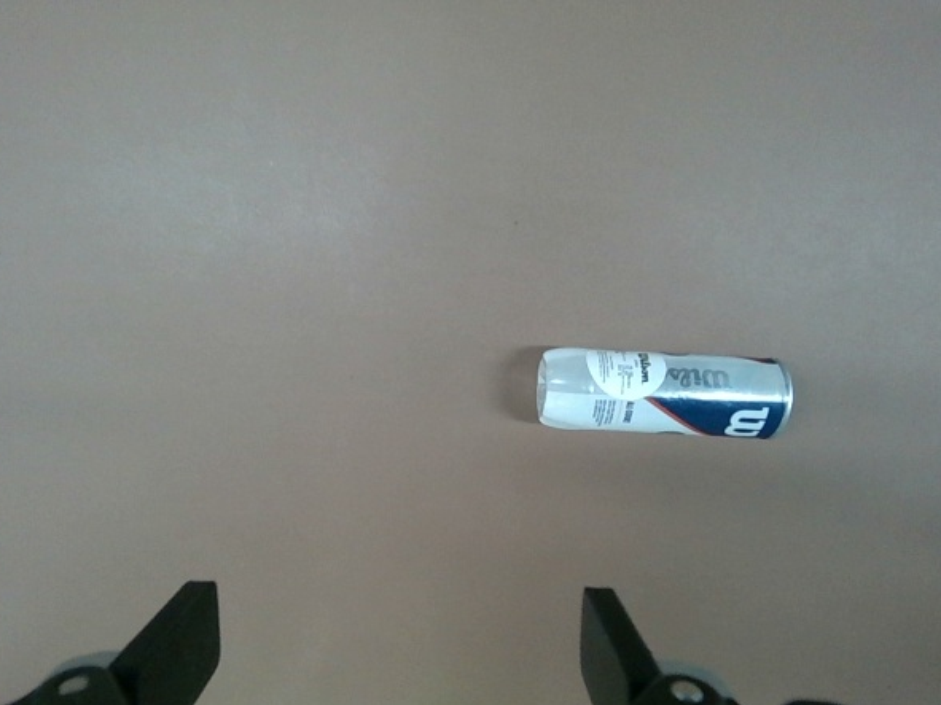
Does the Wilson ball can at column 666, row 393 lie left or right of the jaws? Confirmed: right.
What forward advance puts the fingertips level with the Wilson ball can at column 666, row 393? Looks like 14.6 in.
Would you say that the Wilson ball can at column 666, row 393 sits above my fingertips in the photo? Yes.
